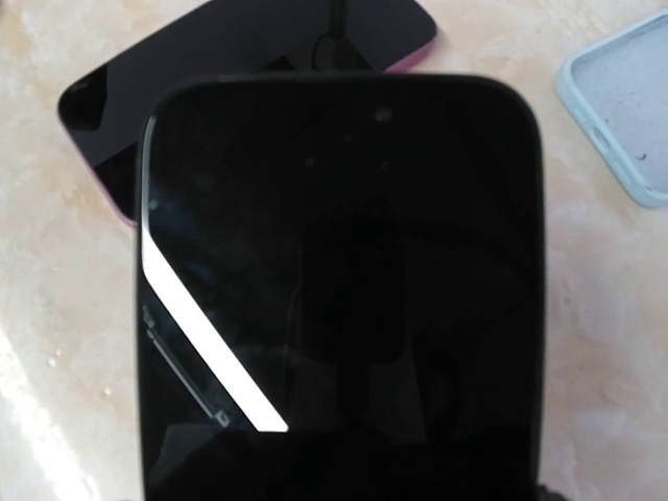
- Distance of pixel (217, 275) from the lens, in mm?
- I'd estimate 88 millimetres.
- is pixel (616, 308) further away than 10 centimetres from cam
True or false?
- True.
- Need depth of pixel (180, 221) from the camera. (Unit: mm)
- Approximately 89 millimetres.
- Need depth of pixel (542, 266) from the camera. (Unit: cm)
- Approximately 8.8 centimetres.
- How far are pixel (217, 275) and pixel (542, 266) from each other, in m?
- Roughly 0.055 metres.
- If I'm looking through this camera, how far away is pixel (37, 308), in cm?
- About 17.4 centimetres from the camera.
